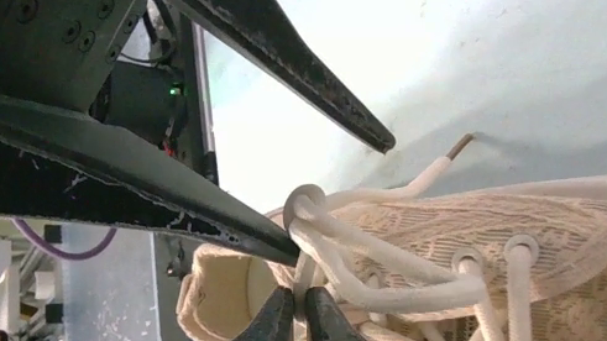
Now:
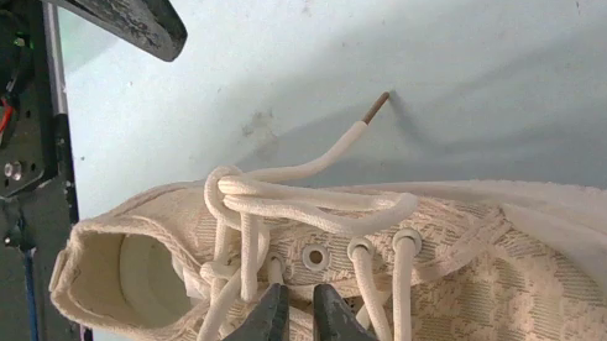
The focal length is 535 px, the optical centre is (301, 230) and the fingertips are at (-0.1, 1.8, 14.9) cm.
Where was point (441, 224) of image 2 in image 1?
[563, 226]
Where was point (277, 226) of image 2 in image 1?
[372, 238]
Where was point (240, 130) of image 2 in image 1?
[361, 150]
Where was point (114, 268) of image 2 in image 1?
[241, 292]
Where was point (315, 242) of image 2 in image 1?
[416, 254]
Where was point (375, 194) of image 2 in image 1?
[482, 198]
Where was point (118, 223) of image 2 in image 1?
[230, 246]
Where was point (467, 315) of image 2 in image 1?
out of view
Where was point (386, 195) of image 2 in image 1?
[495, 198]
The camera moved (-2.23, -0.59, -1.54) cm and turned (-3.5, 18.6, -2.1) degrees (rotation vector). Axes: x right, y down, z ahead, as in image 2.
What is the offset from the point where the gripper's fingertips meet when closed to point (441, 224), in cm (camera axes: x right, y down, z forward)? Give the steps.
In image 1: (563, 226)
Lens distortion: small
Without the rotation = (563, 226) rotated by (3.5, -18.6, 2.1) degrees = (372, 201)
Parallax in x = 372 − 441 = -69 px
Pixels from centre = 372 − 301 = 71 px
Depth = (focal length × move right − pixels from centre × move ahead) / parallax = (535 × (-2.23) − 71 × (-1.54)) / (-69) = (-1193.05 − (-109.34)) / (-69) = -1083.71 / (-69) = 15.7 cm
Right of the camera = (x − centre x) × depth / focal length = (441 − 301) × 15.7 / 535 = 4.1 cm
Down from the camera = (y − centre y) × depth / focal length = (224 − 230) × 15.7 / 535 = -0.2 cm
Offset = (right, down, depth) − fingertips = (4.1, -0.2, 15.7) − (-0.1, 1.8, 14.9) = (4.2, -2.0, 0.8) cm
Would the fingertips close on that exact spot? no
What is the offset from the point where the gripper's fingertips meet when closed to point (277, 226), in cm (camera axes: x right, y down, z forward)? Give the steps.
In image 1: (372, 238)
Lens distortion: small
Without the rotation = (372, 238) rotated by (3.5, -18.6, 2.1) degrees = (197, 204)
Parallax in x = 197 − 277 = -80 px
Pixels from centre = 197 − 301 = -104 px
Depth = (focal length × move right − pixels from centre × move ahead) / parallax = (535 × (-2.23) − (-104) × (-1.54)) / (-80) = (-1193.05 − 160.16) / (-80) = -1353.21 / (-80) = 16.9 cm
Right of the camera = (x − centre x) × depth / focal length = (277 − 301) × 16.9 / 535 = -0.8 cm
Down from the camera = (y − centre y) × depth / focal length = (226 − 230) × 16.9 / 535 = -0.1 cm
Offset = (right, down, depth) − fingertips = (-0.8, -0.1, 16.9) − (-0.1, 1.8, 14.9) = (-0.7, -1.9, 2.0) cm
Would the fingertips close on that exact spot? no
